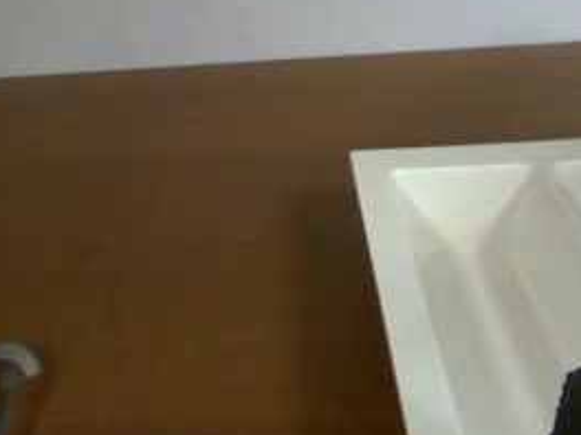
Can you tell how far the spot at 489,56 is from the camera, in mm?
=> 595 mm
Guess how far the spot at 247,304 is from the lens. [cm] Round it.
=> 36 cm
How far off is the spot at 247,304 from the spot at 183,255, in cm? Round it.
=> 5 cm
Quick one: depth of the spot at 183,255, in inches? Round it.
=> 16 in
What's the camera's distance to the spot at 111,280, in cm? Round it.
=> 38 cm
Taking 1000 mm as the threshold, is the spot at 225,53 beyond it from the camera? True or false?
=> false
